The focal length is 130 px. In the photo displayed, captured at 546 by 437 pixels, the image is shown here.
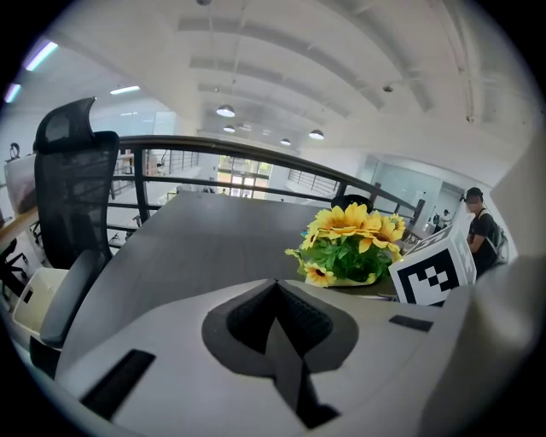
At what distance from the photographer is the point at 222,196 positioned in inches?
23.79

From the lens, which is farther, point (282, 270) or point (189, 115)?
point (189, 115)

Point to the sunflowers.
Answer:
(351, 243)

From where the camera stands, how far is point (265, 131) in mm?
5616

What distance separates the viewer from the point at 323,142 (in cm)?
518.8

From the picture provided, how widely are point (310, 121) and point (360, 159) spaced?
2.987m

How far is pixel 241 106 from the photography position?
431.5 cm

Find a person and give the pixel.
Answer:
[482,229]

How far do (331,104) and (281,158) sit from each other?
16.560 ft

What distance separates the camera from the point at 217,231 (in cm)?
32.7

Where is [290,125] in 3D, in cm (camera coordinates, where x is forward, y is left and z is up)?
(537.8, -75.0, 426.8)

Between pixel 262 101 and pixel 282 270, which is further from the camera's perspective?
pixel 262 101

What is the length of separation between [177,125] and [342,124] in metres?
6.402

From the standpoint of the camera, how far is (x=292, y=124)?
17.320 feet

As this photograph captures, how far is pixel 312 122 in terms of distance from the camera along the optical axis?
5.086 meters

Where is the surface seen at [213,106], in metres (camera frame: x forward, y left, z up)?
(4.150, 2.547, 4.602)

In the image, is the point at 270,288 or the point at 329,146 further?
the point at 329,146

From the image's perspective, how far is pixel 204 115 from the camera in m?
4.483
